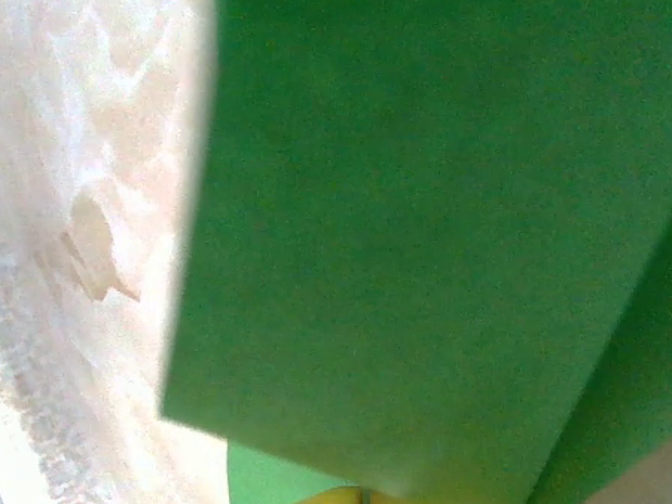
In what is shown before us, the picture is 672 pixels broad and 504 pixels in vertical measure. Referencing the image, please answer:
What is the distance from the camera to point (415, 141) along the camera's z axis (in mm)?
60

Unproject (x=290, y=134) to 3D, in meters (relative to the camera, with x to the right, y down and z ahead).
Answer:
(-0.005, -0.014, 0.071)

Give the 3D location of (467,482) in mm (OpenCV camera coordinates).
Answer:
(16, 29, 70)

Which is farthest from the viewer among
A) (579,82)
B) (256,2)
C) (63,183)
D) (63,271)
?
(63,271)

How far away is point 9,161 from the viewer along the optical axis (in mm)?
186

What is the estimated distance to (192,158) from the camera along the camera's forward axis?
0.102 meters

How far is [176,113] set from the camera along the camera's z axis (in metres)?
0.101

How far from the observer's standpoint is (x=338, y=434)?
8.0 cm

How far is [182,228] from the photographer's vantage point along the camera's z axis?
113 millimetres

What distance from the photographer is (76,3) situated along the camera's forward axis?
0.117 m

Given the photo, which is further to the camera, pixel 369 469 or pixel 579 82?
pixel 369 469

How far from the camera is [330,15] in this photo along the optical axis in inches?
2.48

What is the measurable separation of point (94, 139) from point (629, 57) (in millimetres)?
113

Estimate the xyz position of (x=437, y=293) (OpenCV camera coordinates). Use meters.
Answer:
(0.011, 0.005, 0.064)

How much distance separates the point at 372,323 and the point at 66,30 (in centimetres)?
9.5

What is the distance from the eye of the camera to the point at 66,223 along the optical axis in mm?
164

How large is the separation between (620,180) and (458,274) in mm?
19

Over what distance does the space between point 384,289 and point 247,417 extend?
0.037 meters

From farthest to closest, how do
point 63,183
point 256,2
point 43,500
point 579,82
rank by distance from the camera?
point 43,500, point 63,183, point 256,2, point 579,82

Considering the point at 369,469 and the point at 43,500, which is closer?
the point at 369,469

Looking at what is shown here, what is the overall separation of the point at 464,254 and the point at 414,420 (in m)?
0.024

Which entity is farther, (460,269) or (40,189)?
(40,189)
